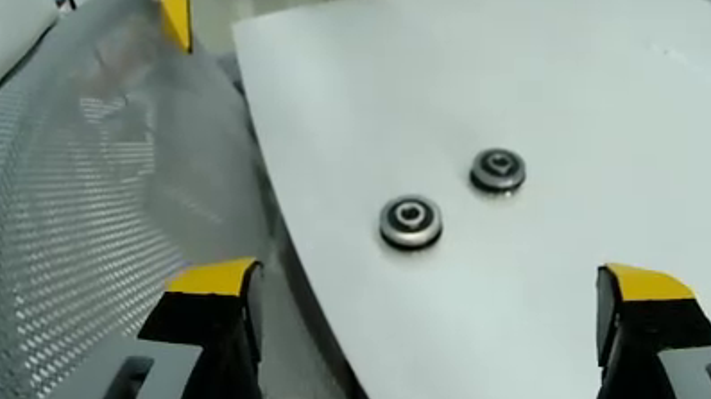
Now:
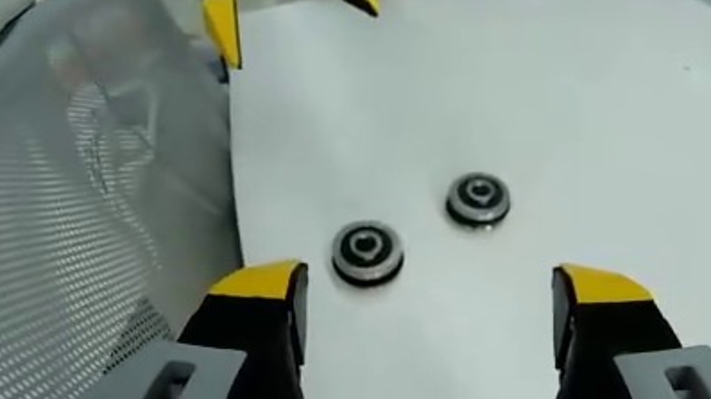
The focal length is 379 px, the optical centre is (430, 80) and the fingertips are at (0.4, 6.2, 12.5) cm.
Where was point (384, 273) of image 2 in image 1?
[428, 238]
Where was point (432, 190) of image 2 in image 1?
[456, 165]
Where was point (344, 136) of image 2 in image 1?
[366, 125]
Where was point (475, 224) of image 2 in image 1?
[497, 191]
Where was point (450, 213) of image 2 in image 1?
[474, 183]
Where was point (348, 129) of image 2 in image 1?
[368, 119]
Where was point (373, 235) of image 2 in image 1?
[416, 205]
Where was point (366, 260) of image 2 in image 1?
[411, 227]
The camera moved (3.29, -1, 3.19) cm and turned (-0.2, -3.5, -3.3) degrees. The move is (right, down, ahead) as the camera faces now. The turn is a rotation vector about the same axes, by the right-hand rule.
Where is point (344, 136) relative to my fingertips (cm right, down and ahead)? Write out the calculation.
Match in image 1: (366, 125)
Lens distortion: small
With the camera's turn undone = (366, 125) rotated by (0.2, 3.5, 3.3) degrees = (387, 120)
Parallax in x = 387 − 344 = 43 px
Pixels from centre = 387 − 430 = -43 px
Depth = (focal length × move right − pixels from centre × move ahead) ÷ parallax = (379 × 3.29 − (-43) × 3.19) ÷ 43 = (1246.91 − (-137.17)) ÷ 43 = 1384.08 ÷ 43 = 32.2 cm
Right of the camera ≈ -7.5 cm
Down from the camera ≈ 5.0 cm
From the fingertips = (right, down, depth) − fingertips = (-7.5, 5.0, 32.2) − (0.4, 6.2, 12.5) = (-7.9, -1.2, 19.7) cm
Would the fingertips close on that exact spot? no
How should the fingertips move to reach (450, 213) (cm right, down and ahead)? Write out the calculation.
Match in image 1: (474, 183)
Lens distortion: small
With the camera's turn undone = (474, 183) rotated by (0.2, 3.5, 3.3) degrees = (492, 186)
Parallax in x = 492 − 450 = 42 px
Pixels from centre = 492 − 430 = 62 px
Depth = (focal length × move right − pixels from centre × move ahead) ÷ parallax = (379 × 3.29 − 62 × 3.19) ÷ 42 = (1246.91 − 197.78) ÷ 42 = 1049.13 ÷ 42 = 25.0 cm
Right of the camera ≈ 1.4 cm
Down from the camera ≈ 9.2 cm
From the fingertips = (right, down, depth) − fingertips = (1.4, 9.2, 25.0) − (0.4, 6.2, 12.5) = (1.0, 3.0, 12.5) cm
Would the fingertips close on that exact spot? no
